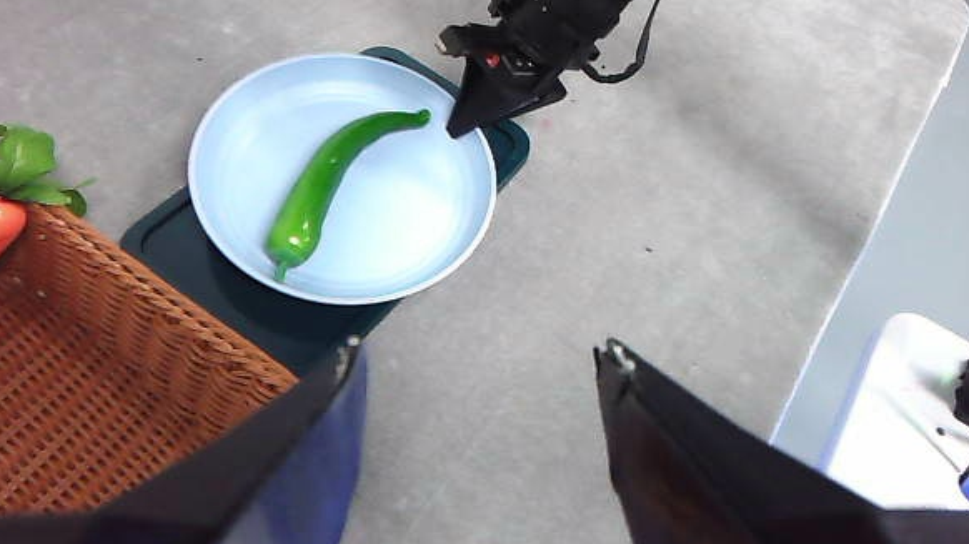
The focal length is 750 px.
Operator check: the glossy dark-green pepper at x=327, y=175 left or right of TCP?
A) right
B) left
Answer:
B) left
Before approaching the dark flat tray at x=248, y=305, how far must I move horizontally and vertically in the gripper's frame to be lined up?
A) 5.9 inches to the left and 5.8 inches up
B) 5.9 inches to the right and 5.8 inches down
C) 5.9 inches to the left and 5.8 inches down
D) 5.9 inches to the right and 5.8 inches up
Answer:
C) 5.9 inches to the left and 5.8 inches down
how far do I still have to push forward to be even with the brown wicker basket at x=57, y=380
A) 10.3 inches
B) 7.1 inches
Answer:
A) 10.3 inches
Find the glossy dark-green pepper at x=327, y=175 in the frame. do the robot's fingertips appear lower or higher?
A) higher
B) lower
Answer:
B) lower
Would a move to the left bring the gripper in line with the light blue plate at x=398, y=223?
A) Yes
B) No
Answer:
A) Yes
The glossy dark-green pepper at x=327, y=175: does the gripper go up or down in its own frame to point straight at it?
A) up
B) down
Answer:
B) down
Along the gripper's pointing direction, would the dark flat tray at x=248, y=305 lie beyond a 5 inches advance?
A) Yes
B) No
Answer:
A) Yes
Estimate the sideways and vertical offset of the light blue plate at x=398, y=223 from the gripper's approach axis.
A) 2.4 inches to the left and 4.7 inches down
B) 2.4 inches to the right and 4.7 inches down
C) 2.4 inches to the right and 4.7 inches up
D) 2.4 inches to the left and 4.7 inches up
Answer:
A) 2.4 inches to the left and 4.7 inches down
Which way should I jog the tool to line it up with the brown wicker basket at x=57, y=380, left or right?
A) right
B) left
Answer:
B) left
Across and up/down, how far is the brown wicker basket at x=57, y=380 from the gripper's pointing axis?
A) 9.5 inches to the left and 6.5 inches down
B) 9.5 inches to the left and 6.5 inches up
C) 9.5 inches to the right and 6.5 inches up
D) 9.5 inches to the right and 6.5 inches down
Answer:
A) 9.5 inches to the left and 6.5 inches down
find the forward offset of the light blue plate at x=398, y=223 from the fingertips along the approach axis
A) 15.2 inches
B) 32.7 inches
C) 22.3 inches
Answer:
A) 15.2 inches
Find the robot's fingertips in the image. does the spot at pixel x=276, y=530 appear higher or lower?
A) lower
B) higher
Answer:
A) lower
